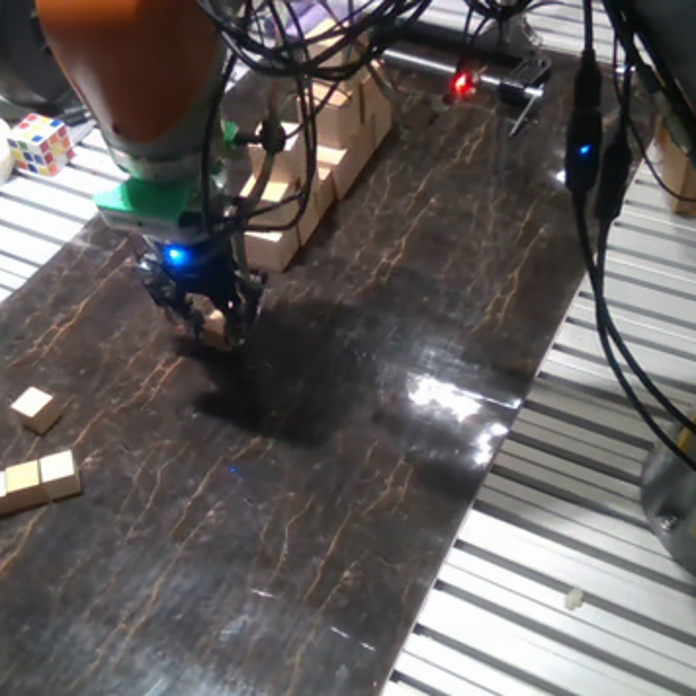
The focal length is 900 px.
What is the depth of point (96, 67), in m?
0.655
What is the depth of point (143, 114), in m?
0.692
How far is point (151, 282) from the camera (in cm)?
92.1
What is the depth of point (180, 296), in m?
0.915
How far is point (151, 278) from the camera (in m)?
0.917
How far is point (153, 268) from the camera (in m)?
0.916
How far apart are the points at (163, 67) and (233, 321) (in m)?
0.321
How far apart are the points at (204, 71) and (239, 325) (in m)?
0.312
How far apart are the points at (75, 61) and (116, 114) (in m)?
0.050
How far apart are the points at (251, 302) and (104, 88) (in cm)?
27.7
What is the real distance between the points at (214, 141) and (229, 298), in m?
0.201
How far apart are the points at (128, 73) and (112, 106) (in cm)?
4.0
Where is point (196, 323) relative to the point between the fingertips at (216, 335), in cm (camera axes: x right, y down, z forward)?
-2.0, -1.3, -0.5
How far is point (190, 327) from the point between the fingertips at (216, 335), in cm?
3.0
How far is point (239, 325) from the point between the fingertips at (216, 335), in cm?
4.6
